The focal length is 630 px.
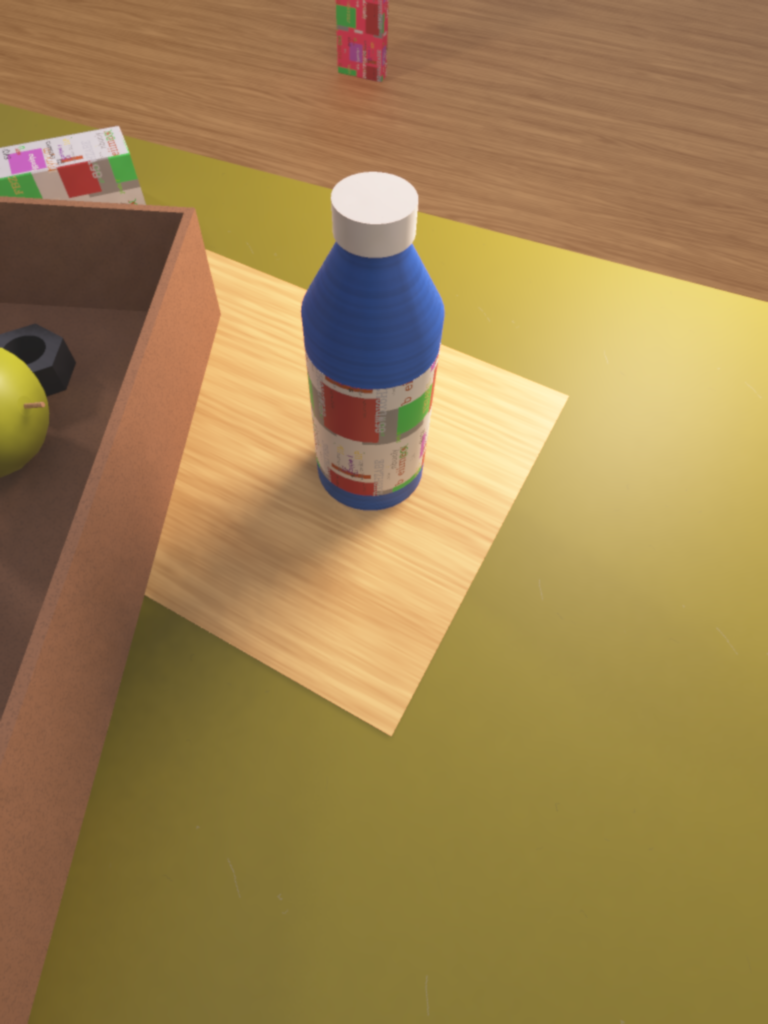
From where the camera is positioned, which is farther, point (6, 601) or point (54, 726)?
point (6, 601)

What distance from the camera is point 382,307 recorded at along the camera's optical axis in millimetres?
233

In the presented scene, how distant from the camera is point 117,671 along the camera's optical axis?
0.929 feet

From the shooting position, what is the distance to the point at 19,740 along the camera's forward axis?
20.8 centimetres

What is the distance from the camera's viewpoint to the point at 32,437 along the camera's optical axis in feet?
1.040

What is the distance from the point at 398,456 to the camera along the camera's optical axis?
302mm

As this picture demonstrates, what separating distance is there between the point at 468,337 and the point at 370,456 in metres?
0.156

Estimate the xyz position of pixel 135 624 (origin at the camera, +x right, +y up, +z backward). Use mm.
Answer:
(-119, -54, -301)

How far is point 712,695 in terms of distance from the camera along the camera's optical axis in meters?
0.292

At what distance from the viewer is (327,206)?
1.570 ft

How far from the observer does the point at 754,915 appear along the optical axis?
0.813ft

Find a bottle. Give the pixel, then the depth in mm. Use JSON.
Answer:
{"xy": [372, 346], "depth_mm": 241}

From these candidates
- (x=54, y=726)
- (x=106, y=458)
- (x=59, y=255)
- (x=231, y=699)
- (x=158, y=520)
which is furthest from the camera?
(x=59, y=255)

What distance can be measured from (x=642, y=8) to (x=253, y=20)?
1686 mm

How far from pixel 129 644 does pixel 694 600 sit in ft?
0.909

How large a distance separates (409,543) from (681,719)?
0.495 ft

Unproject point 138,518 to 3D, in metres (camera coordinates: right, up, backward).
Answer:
(-0.116, -0.003, -0.297)
